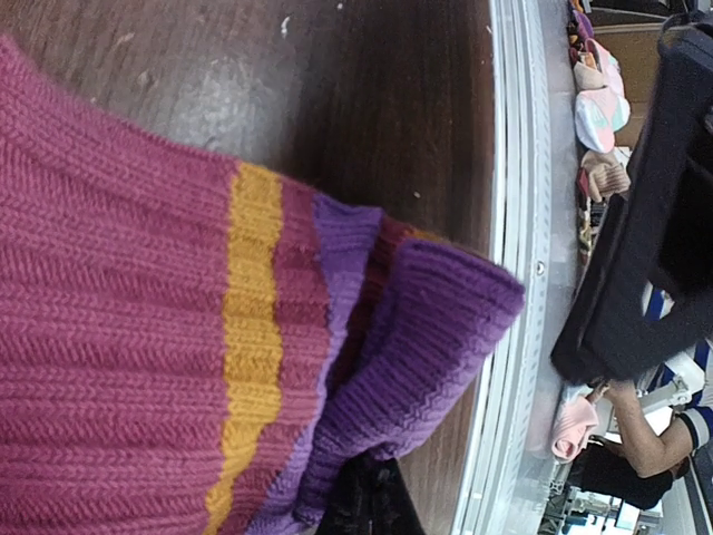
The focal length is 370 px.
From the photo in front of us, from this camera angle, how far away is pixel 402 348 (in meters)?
0.08

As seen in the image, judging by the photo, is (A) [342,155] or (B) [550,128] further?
(B) [550,128]

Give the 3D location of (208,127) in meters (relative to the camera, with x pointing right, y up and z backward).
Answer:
(-0.029, 0.028, -0.061)

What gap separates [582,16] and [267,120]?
77.9cm

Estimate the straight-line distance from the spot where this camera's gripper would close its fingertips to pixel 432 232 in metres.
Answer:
0.08

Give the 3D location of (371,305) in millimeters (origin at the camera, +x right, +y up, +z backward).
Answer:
(1, -7, -94)

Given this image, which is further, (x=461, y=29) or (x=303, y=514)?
(x=461, y=29)

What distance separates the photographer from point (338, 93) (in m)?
0.09

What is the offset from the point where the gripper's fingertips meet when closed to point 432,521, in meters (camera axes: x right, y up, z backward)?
(0.032, -0.067, -0.065)

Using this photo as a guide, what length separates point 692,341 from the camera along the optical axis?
60mm

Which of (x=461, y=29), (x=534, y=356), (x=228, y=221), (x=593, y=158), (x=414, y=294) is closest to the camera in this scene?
(x=228, y=221)

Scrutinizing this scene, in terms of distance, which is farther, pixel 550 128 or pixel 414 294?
pixel 550 128

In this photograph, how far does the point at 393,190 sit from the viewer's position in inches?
4.29

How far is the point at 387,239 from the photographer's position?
0.313 feet

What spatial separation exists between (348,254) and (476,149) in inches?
4.14

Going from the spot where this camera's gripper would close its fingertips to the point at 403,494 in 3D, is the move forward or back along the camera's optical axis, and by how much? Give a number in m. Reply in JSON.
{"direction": "back", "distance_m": 0.020}

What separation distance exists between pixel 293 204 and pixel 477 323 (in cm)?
4.6

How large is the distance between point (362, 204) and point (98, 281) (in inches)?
2.70

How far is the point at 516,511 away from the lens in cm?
31.9

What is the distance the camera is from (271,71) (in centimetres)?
7.1

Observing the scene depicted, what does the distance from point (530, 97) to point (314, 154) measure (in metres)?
0.22

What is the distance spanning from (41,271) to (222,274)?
30 millimetres

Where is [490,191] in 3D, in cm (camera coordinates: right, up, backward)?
(6.2, 4.3, -17.5)

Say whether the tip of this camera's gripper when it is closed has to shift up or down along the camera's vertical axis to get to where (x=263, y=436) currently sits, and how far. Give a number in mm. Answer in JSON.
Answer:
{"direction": "up", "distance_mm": 23}

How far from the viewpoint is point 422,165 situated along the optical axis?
0.398 ft

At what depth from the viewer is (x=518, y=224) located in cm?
21.3

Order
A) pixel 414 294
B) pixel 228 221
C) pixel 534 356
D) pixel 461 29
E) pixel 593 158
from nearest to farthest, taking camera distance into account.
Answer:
pixel 228 221 < pixel 414 294 < pixel 461 29 < pixel 534 356 < pixel 593 158
